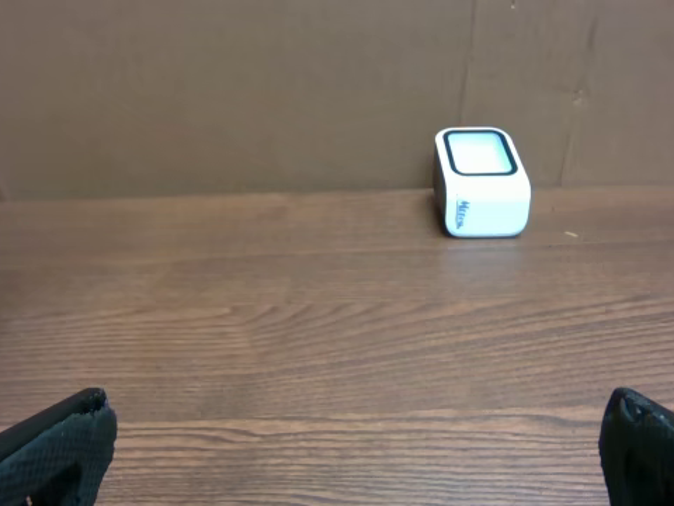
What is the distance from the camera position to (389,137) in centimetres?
59.4

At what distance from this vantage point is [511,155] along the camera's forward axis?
1.648 feet

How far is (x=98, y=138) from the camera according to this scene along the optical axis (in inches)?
24.14

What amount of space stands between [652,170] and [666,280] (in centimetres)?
26.3

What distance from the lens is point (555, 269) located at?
44.1cm

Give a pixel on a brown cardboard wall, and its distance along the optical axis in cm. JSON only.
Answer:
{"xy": [238, 85], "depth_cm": 56.8}

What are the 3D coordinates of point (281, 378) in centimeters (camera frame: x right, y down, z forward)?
(-4.0, 9.0, 32.7)

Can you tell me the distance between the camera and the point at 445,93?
0.563 meters

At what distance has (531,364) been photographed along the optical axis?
1.091ft

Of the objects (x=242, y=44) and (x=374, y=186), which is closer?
(x=242, y=44)

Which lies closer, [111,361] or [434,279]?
[111,361]

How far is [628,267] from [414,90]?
0.310 meters

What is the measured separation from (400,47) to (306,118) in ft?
0.469

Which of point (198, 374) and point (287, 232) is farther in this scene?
point (287, 232)

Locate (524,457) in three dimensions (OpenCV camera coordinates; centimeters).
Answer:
(11.1, 12.1, 26.8)

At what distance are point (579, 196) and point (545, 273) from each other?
210 millimetres

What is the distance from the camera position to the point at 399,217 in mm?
546

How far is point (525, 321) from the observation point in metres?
0.375
